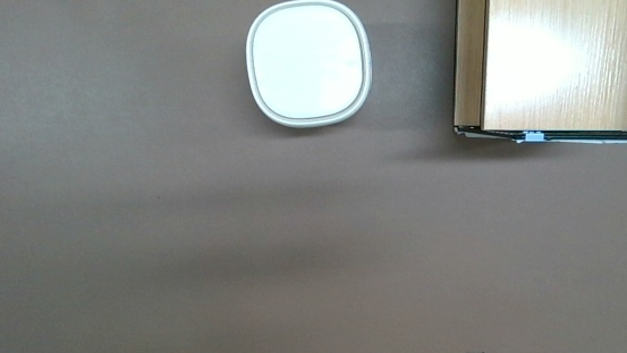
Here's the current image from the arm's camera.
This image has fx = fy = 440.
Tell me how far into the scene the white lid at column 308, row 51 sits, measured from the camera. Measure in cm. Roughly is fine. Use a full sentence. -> The range from the camera to the white lid at column 308, row 51 is 46 centimetres.
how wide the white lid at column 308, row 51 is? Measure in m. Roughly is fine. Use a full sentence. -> The white lid at column 308, row 51 has a width of 0.13 metres.
